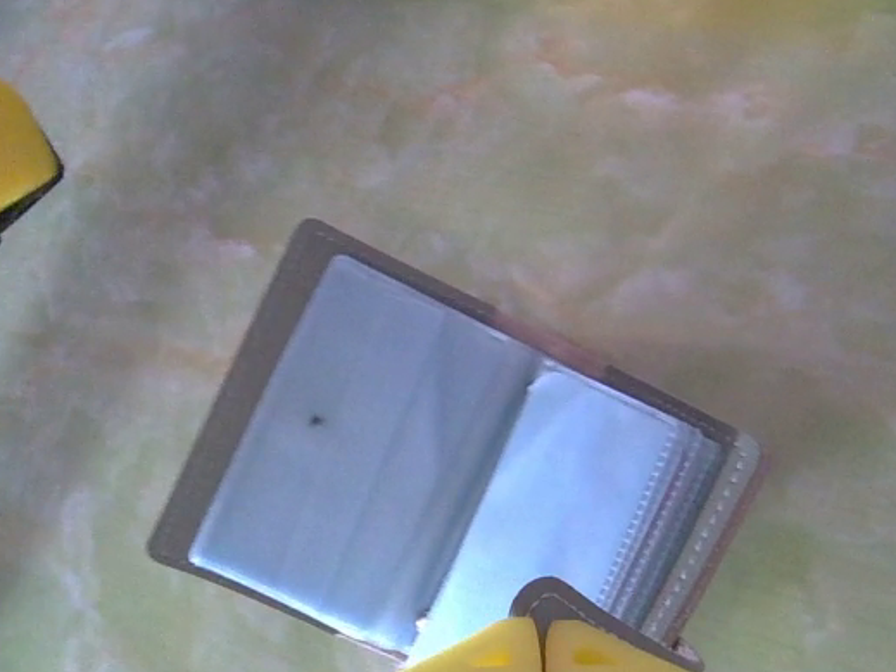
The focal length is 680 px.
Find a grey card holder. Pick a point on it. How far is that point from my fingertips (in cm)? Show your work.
Where the fingertips would meet: pixel (544, 656), depth ≈ 9.3 cm
Grey card holder: pixel (410, 453), depth ≈ 18.5 cm
Forward = object depth − fingertip depth = 18.5 − 9.3 = 9.2 cm
Right of the fingertips ≈ -3.5 cm
Down from the fingertips ≈ -2.0 cm
Distance = √(forward² + right² + down²) = √(9.2² + (-3.5)² + (-2.0)²) = 10.0 cm
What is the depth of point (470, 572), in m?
0.18
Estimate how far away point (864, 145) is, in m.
0.17
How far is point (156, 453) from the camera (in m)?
0.25
